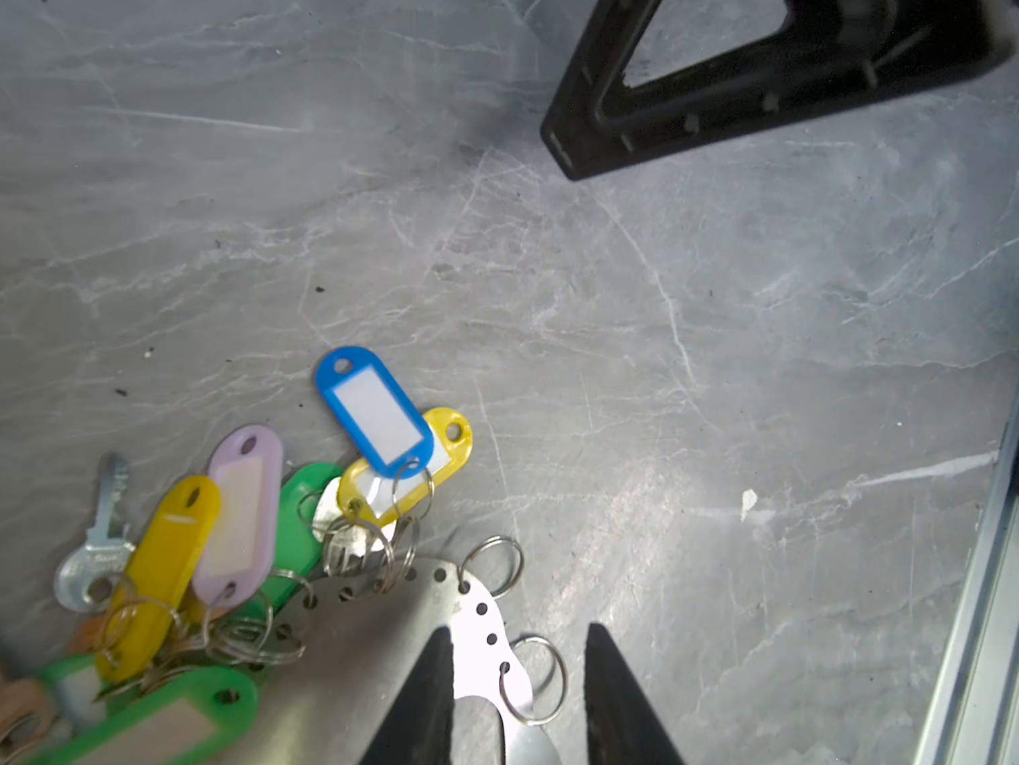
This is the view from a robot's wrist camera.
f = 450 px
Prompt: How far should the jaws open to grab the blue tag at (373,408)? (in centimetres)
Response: Best guess: 2.1 centimetres.

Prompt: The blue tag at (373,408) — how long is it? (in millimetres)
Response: I make the blue tag at (373,408) about 48 millimetres.

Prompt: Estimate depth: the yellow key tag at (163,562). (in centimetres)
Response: I'd say 12.2 centimetres.

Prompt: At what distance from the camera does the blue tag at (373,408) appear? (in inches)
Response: Around 5.9 inches.

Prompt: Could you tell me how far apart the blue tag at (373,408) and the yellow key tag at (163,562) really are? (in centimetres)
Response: Somewhere around 6.7 centimetres.

